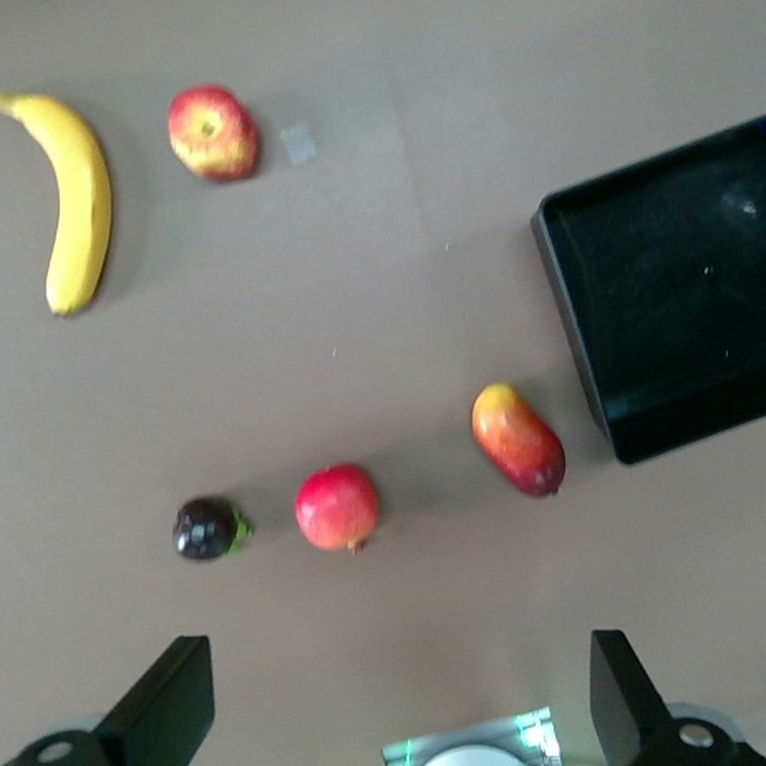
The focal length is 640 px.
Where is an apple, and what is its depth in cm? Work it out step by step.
Position in the image: (214, 133)
Opposite edges: (213, 85), (213, 181)
Apparent size = 181 - 85 = 96 px
True size ≈ 7.4 cm
Distance from the camera = focal length * true size / apparent size = 640 * 7.4 / 96 = 49.3 cm
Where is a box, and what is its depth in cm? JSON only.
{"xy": [756, 267], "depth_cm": 62.3}
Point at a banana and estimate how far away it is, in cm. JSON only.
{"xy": [77, 201], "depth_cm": 55.0}
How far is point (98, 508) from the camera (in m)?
0.642
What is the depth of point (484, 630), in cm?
69.6
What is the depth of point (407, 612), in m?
0.686
